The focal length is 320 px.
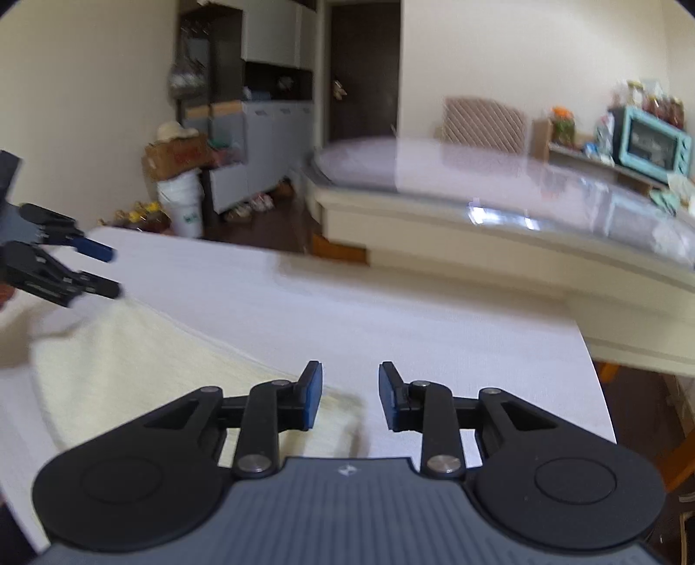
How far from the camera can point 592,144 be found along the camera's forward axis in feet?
3.647

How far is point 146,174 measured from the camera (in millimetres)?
1723

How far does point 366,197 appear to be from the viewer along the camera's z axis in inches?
12.44

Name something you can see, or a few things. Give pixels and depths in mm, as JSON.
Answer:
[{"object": "white bucket", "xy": [182, 204], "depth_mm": 1803}, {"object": "towel", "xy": [152, 347], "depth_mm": 234}]

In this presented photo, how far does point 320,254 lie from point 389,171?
14.5 centimetres

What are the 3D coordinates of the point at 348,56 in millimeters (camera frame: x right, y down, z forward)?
(4, -2398, 2628)

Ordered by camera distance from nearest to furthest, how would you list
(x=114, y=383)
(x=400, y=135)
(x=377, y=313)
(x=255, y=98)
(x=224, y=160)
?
1. (x=114, y=383)
2. (x=377, y=313)
3. (x=400, y=135)
4. (x=224, y=160)
5. (x=255, y=98)

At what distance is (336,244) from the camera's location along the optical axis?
375mm

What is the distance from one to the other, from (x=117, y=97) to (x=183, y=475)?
2214 millimetres

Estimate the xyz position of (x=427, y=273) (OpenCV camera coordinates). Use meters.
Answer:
(0.088, -0.024, 0.351)

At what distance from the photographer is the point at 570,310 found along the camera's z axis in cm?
30.5

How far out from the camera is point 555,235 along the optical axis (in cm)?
26.5

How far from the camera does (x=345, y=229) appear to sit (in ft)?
1.138

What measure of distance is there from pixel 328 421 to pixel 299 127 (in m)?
3.062

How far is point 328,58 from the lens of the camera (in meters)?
2.661

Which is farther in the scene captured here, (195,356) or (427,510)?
(195,356)

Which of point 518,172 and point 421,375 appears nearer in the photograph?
point 421,375

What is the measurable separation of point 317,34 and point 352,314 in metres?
3.390
